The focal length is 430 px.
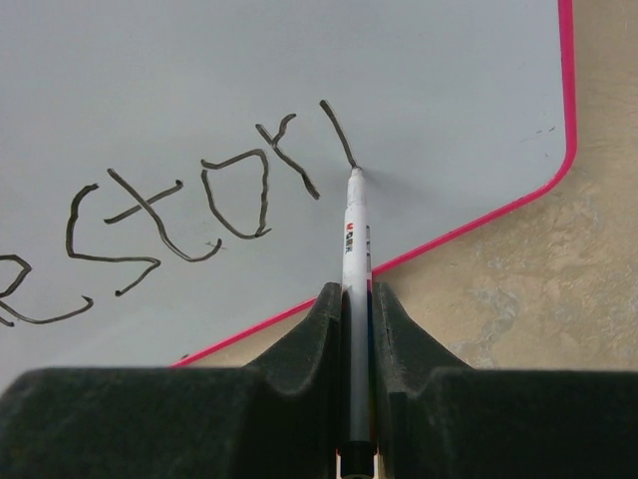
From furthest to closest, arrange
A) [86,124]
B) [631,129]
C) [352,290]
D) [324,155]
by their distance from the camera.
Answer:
[631,129] > [324,155] > [86,124] > [352,290]

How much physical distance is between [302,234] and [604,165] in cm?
18.9

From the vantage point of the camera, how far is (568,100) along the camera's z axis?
0.20 m

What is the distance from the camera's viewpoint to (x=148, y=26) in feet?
0.51

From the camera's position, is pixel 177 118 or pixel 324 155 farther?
pixel 324 155

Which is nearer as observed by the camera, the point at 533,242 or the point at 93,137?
the point at 93,137

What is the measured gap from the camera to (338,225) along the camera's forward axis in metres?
0.22

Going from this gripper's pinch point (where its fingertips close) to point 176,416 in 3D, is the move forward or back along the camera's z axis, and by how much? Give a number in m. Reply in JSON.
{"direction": "back", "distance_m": 0.116}

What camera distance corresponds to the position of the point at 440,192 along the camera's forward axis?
0.724 ft

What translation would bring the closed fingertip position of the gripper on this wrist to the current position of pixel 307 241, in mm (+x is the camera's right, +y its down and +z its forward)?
(-19, -16, 77)

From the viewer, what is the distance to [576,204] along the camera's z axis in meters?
0.25

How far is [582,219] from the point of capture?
9.74 inches

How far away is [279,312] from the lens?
25.7 centimetres

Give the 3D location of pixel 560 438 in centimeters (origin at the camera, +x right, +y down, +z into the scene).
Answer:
(1.7, 1.4, 2.9)

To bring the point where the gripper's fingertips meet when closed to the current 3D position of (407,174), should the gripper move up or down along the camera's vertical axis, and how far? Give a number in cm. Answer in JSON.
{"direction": "up", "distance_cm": 5.0}

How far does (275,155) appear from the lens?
0.630 ft

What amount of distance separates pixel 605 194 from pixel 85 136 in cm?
27.2

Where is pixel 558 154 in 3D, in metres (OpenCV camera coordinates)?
(0.125, -0.045, 0.215)

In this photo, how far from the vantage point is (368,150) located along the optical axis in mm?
198

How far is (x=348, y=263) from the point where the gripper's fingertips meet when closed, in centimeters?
1.1

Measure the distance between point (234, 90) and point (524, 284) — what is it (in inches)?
7.72

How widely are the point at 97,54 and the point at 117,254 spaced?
0.09 metres

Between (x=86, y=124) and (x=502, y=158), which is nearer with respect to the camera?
(x=86, y=124)

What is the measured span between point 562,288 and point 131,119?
242mm

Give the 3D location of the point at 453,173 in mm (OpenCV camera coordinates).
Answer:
(68, -33, 214)

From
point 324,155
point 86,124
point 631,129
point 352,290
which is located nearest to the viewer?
point 352,290

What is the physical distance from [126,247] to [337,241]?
0.10m
